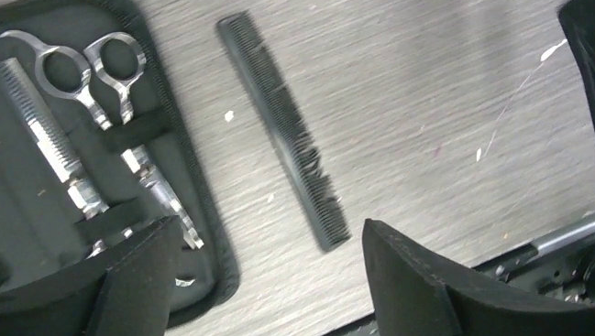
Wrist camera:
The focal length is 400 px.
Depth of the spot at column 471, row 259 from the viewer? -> 33.3 centimeters.
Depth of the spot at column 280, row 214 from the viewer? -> 27.5 centimeters.
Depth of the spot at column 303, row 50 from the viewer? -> 24.7 centimeters.
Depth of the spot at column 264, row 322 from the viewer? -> 29.8 centimeters.
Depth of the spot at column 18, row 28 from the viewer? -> 19.7 centimeters.
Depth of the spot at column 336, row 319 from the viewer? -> 31.4 centimeters.
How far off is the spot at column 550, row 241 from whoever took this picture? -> Estimated at 34.7 centimeters.
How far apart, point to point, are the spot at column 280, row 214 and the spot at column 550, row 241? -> Straight line: 24.2 centimeters.
